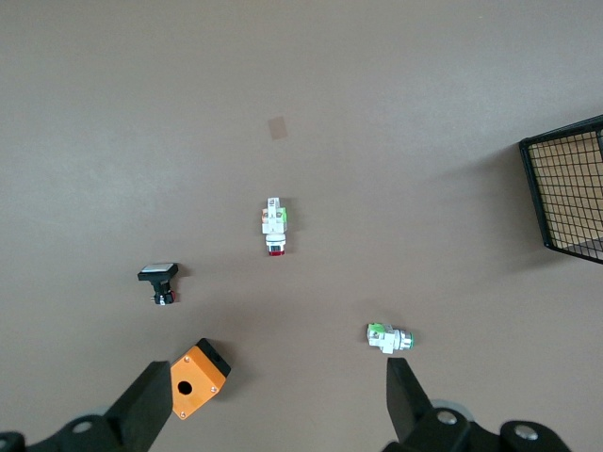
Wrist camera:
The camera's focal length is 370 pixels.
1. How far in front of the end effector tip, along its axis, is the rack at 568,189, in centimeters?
The along-axis distance from the fingertips to the rack at 568,189 works out to 28.5 cm.
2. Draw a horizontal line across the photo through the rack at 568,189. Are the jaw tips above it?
No.
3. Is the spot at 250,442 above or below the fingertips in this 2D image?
The spot at 250,442 appears below the fingertips in the 2D image.
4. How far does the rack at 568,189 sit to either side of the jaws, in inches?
The arm's lateral step to align the jaws with the rack at 568,189 is 13.0 in to the right.
